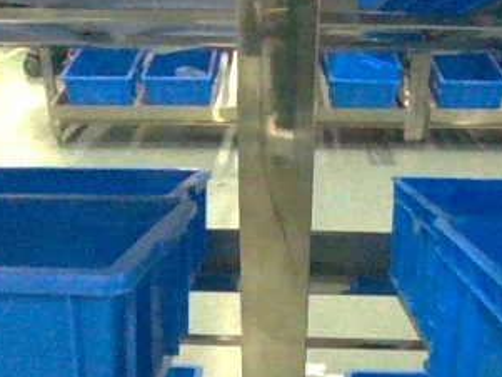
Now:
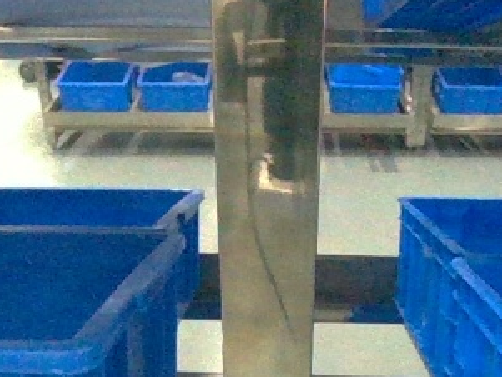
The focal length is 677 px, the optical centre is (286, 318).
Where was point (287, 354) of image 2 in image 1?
[290, 258]
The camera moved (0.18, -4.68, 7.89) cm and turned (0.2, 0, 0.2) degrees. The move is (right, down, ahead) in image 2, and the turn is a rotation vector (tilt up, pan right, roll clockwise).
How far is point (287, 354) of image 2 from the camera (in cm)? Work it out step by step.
Match in image 1: (290, 258)
Lens distortion: small
Without the rotation = (290, 258) rotated by (-0.2, 0, -0.2) degrees = (290, 260)
Parallax in y = 260 − 354 = -94 px
Pixels from centre = 260 − 318 = -58 px
Depth = (focal length × move down − pixels from centre × move ahead) / parallax = (677 × (-4.68) − (-58) × 7.89) / (-94) = (-3168.36 − (-457.62)) / (-94) = -2710.74 / (-94) = 28.8 cm
